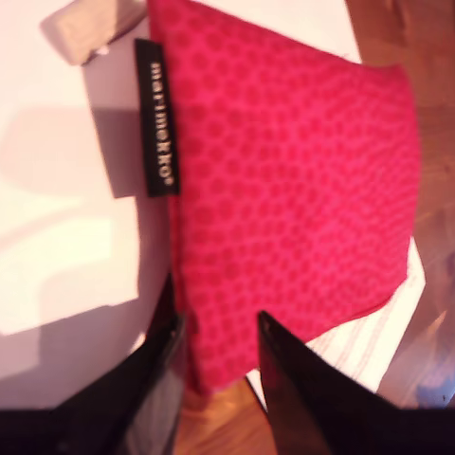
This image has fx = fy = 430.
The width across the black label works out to 1cm.
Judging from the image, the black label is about 5cm long.
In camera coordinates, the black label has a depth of 14cm.
